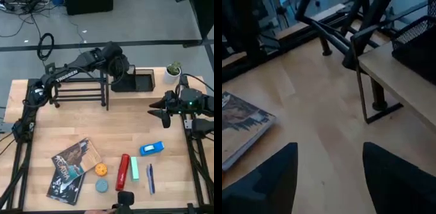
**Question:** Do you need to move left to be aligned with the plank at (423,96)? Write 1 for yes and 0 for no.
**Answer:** 0

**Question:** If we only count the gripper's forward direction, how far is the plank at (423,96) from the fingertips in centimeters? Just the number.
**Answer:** 11.8

